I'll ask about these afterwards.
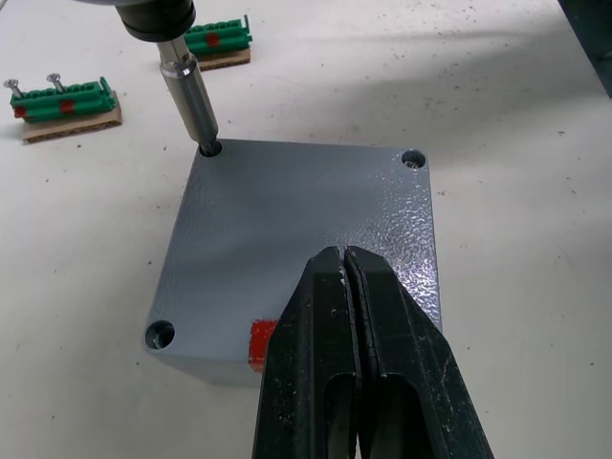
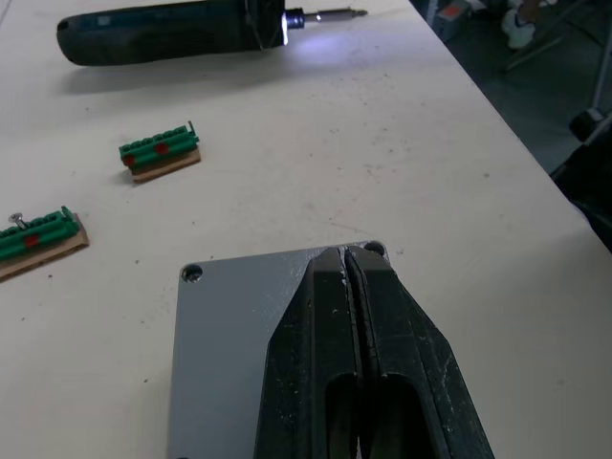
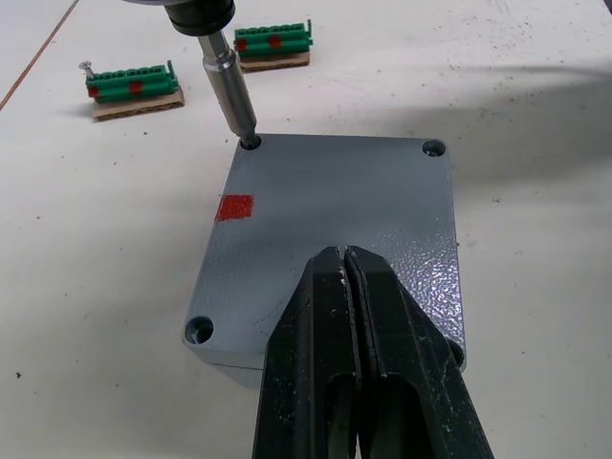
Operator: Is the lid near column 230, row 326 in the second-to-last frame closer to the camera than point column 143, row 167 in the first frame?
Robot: yes
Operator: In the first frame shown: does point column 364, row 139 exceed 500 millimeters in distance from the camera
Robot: no
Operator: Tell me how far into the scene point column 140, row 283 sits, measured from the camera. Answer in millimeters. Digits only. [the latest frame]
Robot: 162
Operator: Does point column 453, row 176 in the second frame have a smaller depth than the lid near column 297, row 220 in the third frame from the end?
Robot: no
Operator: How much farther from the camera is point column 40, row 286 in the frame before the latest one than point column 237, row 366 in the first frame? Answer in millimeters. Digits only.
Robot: 101
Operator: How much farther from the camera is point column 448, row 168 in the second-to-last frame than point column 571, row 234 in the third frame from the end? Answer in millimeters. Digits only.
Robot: 64
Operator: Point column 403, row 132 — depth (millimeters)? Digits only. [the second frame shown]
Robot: 259
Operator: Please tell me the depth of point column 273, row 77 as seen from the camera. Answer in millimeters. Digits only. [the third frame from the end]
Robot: 225
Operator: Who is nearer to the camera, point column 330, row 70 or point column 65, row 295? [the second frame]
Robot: point column 65, row 295
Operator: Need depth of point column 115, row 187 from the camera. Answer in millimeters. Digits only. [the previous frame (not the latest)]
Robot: 238
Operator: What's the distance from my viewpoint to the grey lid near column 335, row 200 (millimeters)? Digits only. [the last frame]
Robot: 117
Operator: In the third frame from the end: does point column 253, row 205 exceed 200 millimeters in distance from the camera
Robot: no
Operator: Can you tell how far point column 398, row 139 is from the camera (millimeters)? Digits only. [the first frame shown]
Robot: 202
